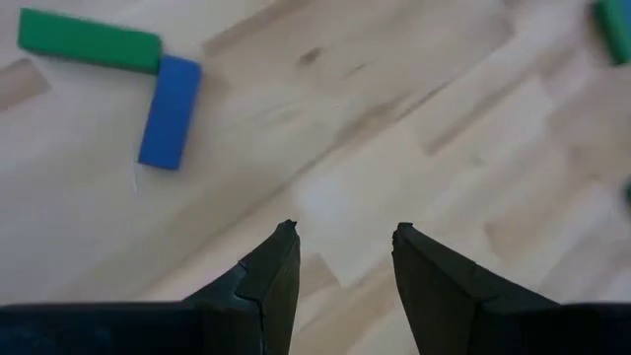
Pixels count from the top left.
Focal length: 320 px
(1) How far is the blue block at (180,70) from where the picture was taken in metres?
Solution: about 0.212 m
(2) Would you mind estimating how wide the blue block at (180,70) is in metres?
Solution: about 0.025 m
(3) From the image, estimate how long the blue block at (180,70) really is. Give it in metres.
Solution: about 0.074 m
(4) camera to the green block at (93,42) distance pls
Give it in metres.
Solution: about 0.198 m
